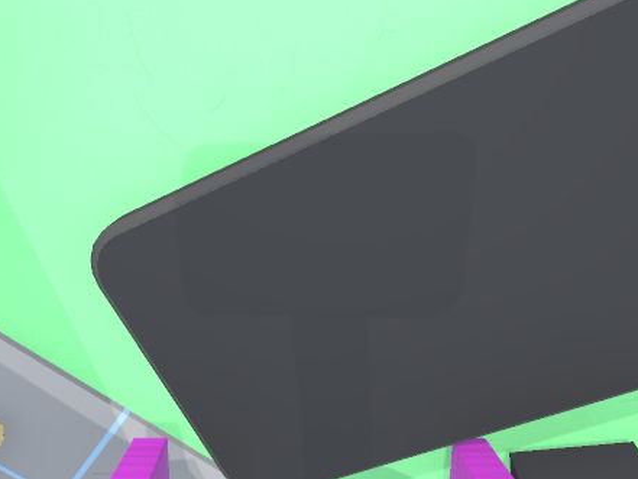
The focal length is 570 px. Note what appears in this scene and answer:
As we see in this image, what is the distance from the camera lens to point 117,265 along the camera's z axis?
107 millimetres

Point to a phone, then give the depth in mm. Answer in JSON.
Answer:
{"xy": [469, 239], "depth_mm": 101}

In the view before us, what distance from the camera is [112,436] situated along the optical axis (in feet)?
0.427

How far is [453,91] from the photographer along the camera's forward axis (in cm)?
9.3

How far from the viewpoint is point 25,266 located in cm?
11.7

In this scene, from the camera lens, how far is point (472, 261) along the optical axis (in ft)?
0.338

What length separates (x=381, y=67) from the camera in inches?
3.93
